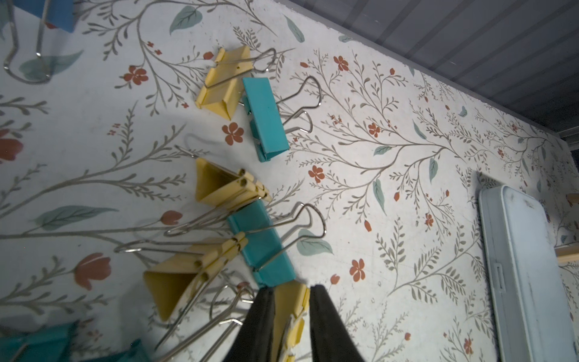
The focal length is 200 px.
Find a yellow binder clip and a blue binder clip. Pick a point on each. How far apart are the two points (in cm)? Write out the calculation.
Yellow binder clip: at (222, 89), depth: about 13.7 cm
Blue binder clip: at (260, 103), depth: about 13.6 cm
Difference in the image plane: about 2.8 cm
Depth difference = 13.7 - 13.6 = 0.1 cm
Distance = sqrt(difference in the image plane^2 + depth difference^2) = sqrt(2.8^2 + 0.1^2) = 2.8 cm
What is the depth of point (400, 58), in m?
0.292
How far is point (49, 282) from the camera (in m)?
0.097
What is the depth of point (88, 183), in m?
0.112
